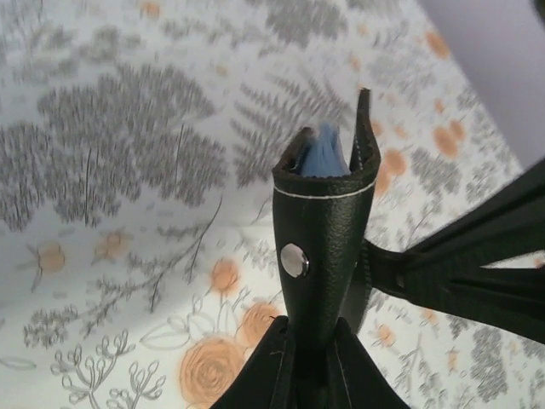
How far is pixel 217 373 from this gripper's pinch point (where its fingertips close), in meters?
0.140

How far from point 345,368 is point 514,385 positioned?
370 millimetres

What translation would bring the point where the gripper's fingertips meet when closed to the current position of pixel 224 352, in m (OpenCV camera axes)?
(-0.038, 0.052, 0.124)

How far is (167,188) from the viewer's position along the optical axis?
239 mm

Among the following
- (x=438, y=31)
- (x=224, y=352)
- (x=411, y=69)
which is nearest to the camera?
(x=224, y=352)

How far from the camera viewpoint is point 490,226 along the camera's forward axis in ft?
0.393

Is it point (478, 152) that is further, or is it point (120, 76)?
point (478, 152)

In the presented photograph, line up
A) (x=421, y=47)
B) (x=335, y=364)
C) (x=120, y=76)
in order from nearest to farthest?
(x=335, y=364) → (x=120, y=76) → (x=421, y=47)

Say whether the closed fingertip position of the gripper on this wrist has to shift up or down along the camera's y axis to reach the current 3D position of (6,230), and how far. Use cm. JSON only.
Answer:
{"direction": "up", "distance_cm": 2.1}

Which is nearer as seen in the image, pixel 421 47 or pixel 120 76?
pixel 120 76

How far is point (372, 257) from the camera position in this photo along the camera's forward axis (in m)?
0.147

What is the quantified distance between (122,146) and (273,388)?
0.682 ft

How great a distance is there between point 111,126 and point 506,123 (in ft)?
1.773

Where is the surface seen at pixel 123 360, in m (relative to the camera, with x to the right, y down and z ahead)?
(-0.076, 0.079, 0.195)

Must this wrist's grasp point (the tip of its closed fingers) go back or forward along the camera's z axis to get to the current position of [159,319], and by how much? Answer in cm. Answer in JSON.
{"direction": "forward", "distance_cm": 11.5}

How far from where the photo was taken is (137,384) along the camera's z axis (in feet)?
0.635

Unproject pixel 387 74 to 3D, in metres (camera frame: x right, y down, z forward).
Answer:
(0.131, -0.148, 0.410)

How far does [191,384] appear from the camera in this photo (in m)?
0.205

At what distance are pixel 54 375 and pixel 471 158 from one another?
1.488ft

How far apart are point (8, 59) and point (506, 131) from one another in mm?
581

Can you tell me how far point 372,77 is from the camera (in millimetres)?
394

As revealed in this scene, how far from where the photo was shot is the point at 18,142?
20.9 centimetres

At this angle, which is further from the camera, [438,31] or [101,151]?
[438,31]

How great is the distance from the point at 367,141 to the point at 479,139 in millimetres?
468

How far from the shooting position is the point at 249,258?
24.8cm

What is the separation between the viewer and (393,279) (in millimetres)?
141

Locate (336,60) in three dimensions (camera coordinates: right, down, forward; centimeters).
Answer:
(6.6, -14.7, 37.2)
